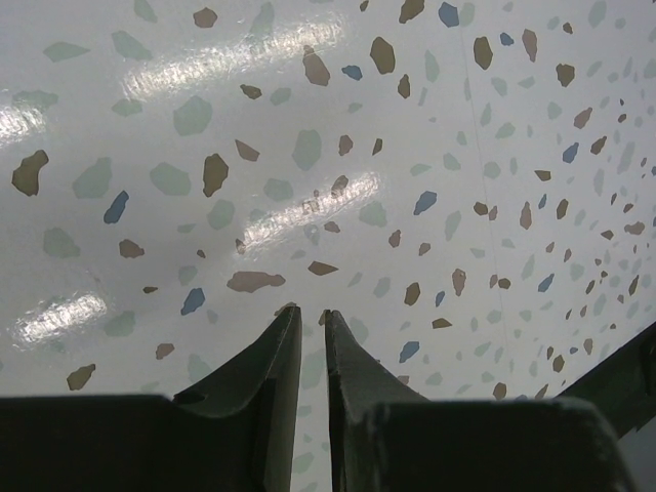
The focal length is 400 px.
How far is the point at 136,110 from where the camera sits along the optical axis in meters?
0.173

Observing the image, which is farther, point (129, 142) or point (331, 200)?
point (331, 200)

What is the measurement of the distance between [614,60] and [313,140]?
0.247 m

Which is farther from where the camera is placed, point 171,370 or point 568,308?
point 568,308

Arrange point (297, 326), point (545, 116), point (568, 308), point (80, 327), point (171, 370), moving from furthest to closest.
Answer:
point (568, 308) > point (545, 116) > point (171, 370) > point (80, 327) > point (297, 326)

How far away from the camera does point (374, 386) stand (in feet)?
0.255

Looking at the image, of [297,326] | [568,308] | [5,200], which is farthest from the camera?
[568,308]

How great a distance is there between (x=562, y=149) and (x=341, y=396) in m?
0.292

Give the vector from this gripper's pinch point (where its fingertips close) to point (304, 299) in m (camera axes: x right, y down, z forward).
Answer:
(-0.009, 0.005, 0.083)

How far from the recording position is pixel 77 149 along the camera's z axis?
167mm

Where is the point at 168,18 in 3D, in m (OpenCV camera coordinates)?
(-0.071, -0.099, 0.169)

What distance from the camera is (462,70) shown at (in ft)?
0.781

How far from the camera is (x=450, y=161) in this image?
251 mm

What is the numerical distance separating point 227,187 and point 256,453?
0.154 metres

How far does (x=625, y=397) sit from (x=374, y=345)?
1.087 feet

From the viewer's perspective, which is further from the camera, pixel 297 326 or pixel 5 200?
pixel 5 200

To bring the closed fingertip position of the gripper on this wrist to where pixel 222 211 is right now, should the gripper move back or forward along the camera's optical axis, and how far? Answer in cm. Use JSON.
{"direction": "forward", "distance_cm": 5.1}

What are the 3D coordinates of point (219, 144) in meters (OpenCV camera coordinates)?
(-0.055, -0.050, 0.191)

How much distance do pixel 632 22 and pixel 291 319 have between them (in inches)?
13.39

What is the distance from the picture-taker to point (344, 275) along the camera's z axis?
238mm

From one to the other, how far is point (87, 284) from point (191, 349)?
59 mm

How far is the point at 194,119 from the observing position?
0.183 m

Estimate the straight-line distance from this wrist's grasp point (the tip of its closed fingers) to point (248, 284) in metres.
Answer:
0.076

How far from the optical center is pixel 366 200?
0.232 meters

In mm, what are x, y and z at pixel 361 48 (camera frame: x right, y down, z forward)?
(14, -105, 208)

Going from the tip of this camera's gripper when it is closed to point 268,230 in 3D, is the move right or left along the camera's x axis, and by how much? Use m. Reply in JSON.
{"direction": "left", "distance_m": 0.027}

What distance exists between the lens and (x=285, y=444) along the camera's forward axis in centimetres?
10.2
